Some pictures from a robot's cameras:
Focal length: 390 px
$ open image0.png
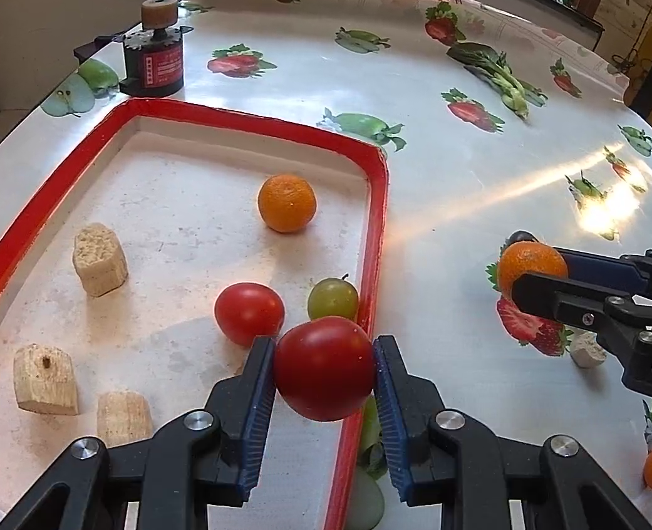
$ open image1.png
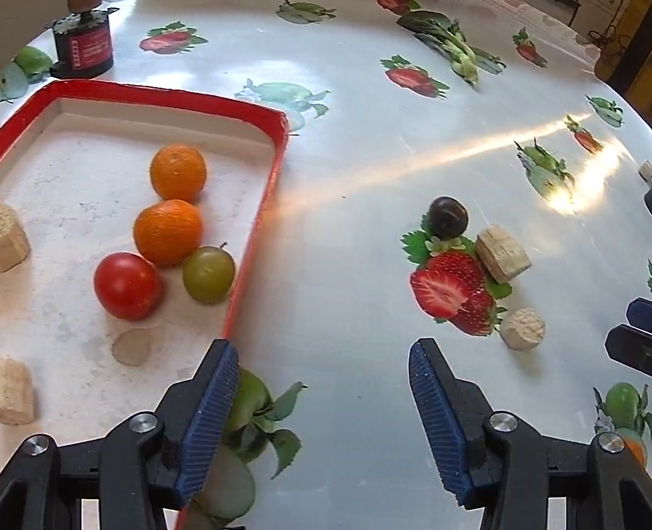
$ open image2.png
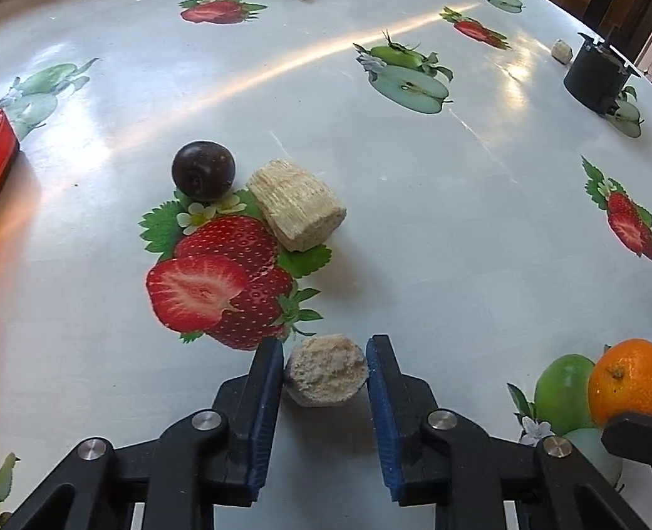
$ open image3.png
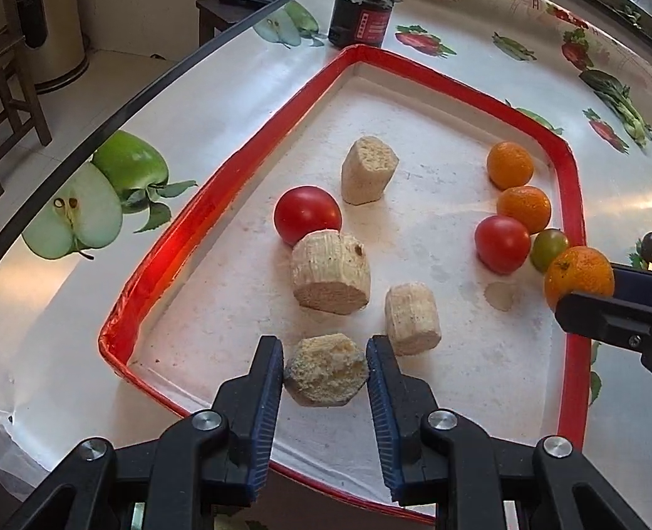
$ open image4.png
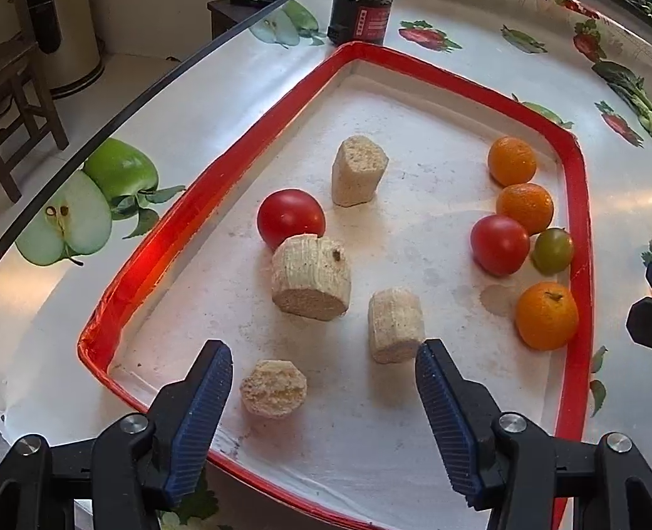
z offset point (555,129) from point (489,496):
195mm.
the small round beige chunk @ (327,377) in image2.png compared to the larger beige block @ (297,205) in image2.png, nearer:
The small round beige chunk.
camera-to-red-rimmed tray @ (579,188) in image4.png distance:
229mm.
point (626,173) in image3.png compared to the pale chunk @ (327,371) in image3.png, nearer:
The pale chunk @ (327,371) in image3.png.
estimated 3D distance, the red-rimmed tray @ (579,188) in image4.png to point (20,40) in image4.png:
1999mm.
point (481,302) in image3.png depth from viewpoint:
199mm.
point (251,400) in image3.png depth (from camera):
89mm.
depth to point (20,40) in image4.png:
1090mm.
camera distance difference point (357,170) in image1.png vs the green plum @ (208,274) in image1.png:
93mm.
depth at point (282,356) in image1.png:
184mm.
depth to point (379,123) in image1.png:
311mm.
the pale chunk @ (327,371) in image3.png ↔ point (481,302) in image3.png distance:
121mm.
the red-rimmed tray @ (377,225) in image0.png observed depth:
229mm.
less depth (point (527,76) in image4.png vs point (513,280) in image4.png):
Point (513,280) in image4.png.
